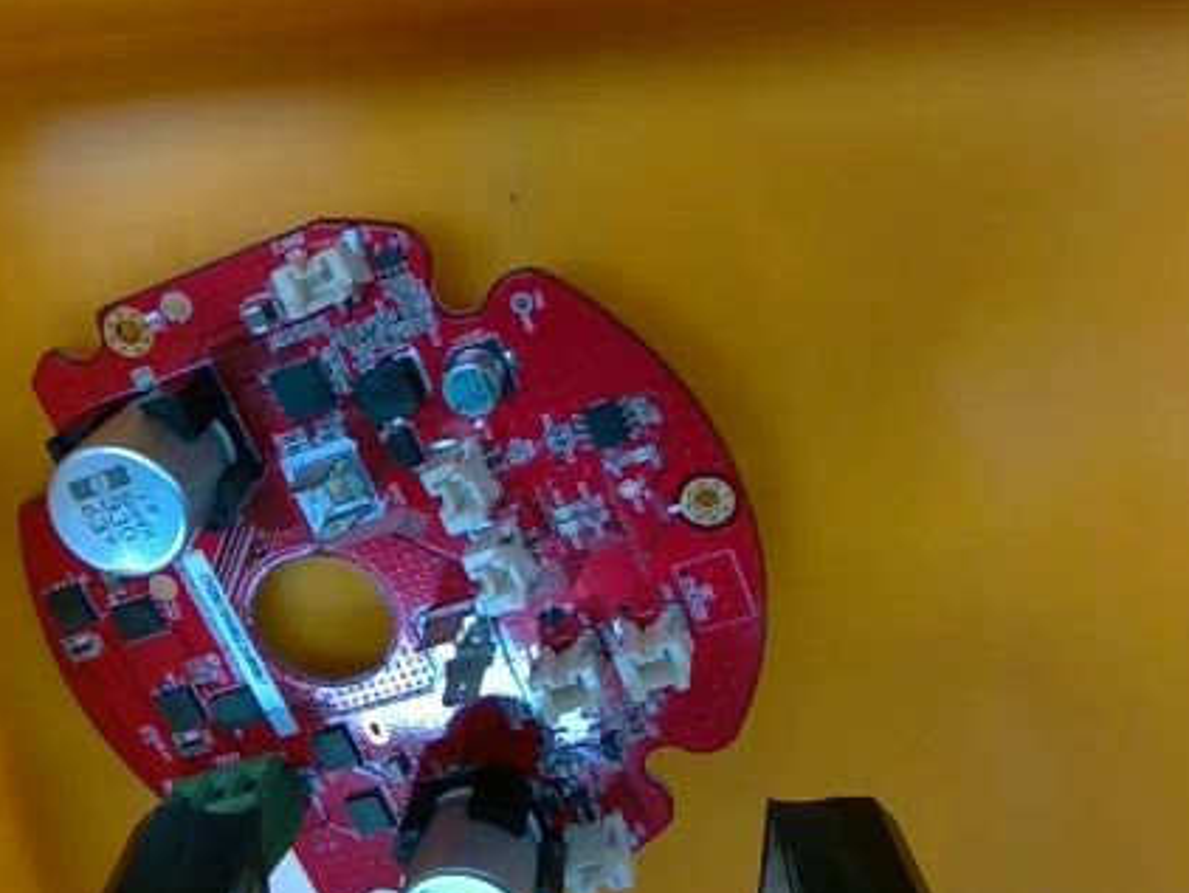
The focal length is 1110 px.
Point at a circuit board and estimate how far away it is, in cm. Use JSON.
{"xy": [387, 573], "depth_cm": 13.3}
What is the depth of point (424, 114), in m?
0.13
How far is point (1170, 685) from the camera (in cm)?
15.5
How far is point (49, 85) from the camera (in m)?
0.13
